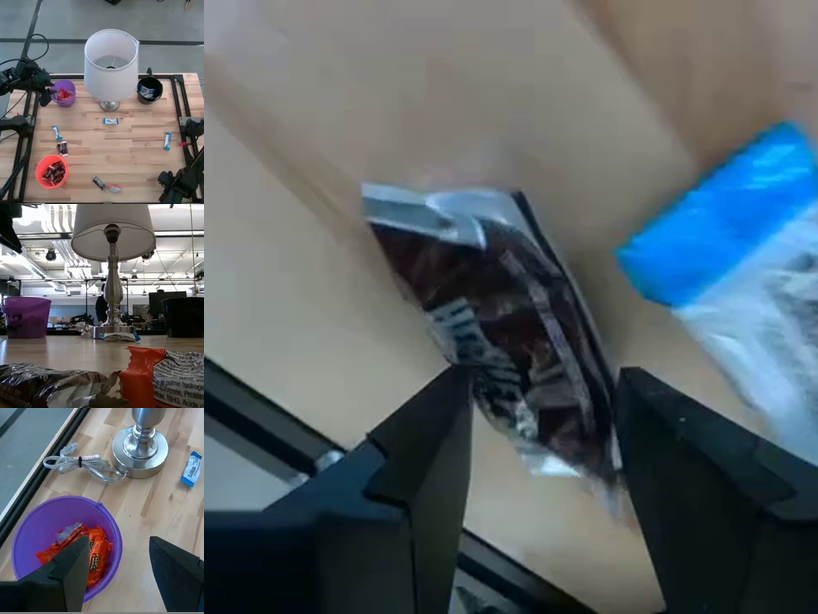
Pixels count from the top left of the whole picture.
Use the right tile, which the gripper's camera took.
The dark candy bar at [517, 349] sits 0.016 metres from the gripper's fingertips.
